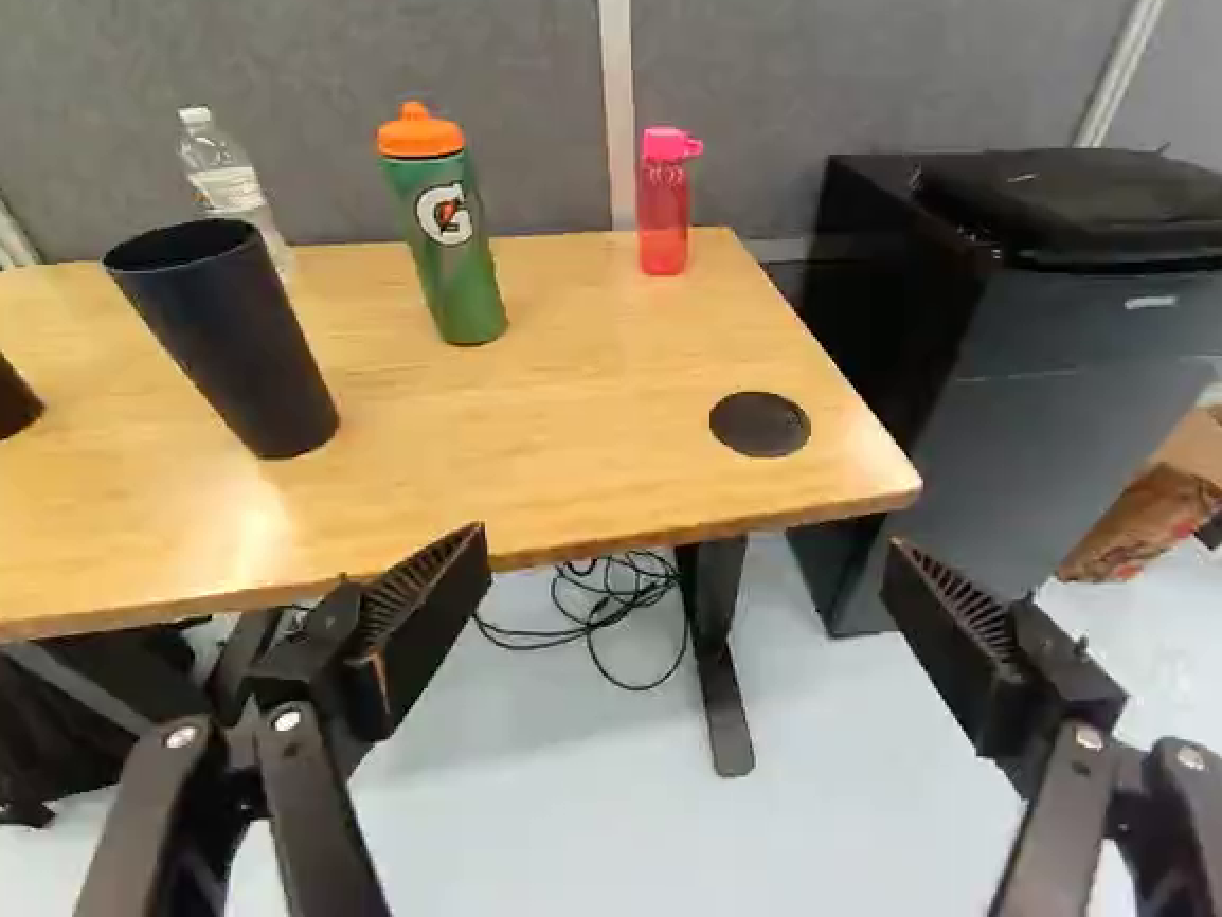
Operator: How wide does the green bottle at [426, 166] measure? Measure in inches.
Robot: I'd say 2.9 in.
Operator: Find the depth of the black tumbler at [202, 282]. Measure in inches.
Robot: Maybe 12.5 in.
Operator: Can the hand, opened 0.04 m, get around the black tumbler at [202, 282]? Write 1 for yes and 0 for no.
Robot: 0
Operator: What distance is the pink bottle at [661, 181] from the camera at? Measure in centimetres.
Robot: It's roughly 62.8 cm from the lens.
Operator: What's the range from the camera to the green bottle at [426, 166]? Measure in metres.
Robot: 0.439 m.
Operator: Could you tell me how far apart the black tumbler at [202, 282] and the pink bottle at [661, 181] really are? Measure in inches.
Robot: It's about 18.5 in.
